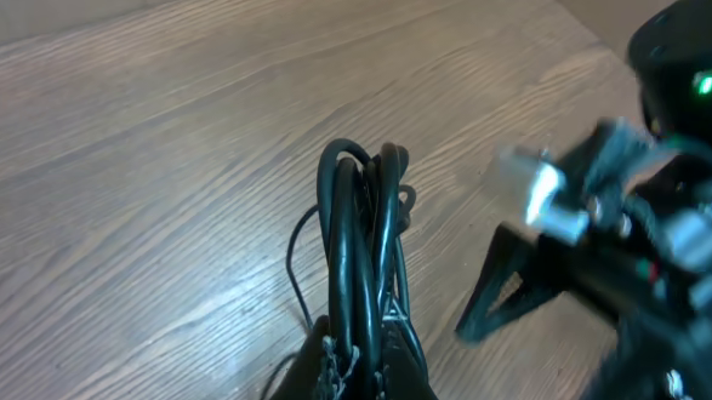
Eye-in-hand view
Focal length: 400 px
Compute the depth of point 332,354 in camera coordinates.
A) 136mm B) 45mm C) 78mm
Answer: C
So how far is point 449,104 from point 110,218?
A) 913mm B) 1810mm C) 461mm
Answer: C
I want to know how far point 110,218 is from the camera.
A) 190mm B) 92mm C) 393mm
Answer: C
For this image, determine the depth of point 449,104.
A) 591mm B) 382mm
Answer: A
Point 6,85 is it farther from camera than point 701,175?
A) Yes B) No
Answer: A
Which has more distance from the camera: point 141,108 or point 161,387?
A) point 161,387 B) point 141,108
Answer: B
